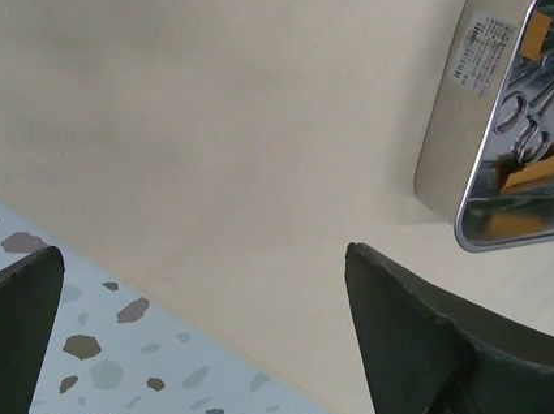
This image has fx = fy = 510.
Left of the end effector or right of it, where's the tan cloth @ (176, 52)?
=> Left, that's it.
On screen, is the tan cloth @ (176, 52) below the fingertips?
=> No.
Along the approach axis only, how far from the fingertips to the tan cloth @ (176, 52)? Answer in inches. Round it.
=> Around 4 in to go.
